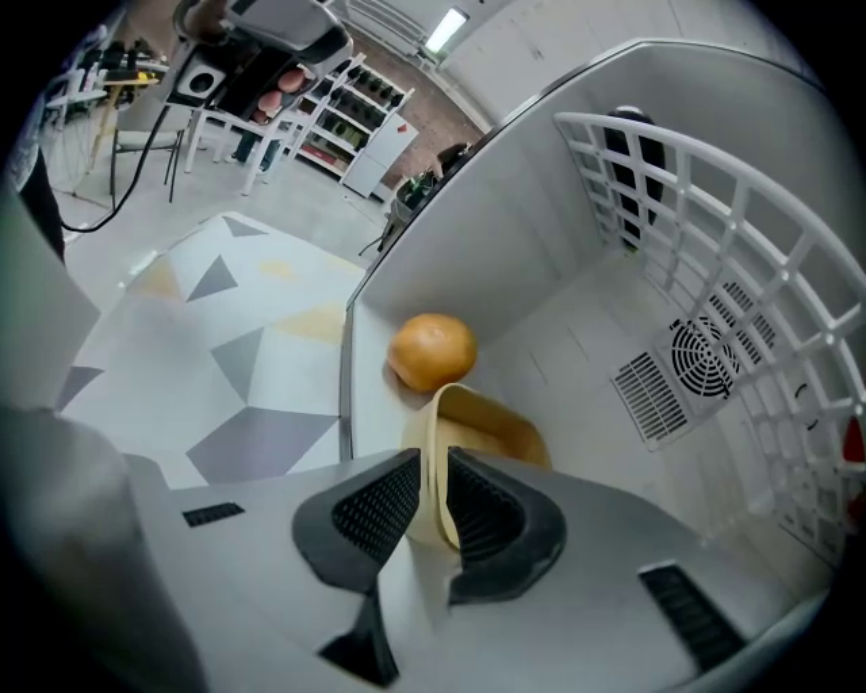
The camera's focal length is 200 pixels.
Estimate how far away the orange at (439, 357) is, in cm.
17.2
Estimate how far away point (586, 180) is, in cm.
13.5
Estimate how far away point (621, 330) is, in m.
0.187
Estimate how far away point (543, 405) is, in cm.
23.1
